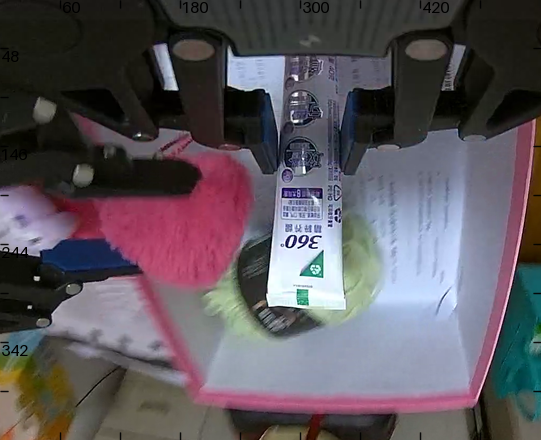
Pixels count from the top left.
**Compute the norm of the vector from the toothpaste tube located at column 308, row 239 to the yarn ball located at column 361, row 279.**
0.109 m

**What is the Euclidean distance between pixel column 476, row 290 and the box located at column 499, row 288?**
0.050 m

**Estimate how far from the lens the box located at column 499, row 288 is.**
0.186 m

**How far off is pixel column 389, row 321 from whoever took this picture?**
0.298 m

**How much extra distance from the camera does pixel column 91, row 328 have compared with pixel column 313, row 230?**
0.328 m

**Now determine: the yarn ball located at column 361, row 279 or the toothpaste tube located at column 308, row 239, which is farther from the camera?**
The yarn ball

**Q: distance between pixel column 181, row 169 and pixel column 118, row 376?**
1.287 m

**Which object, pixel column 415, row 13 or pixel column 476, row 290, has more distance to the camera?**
Pixel column 476, row 290

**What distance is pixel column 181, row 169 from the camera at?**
0.144 m

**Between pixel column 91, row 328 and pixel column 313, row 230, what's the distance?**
0.437 m

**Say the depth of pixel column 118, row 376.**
1.205 m

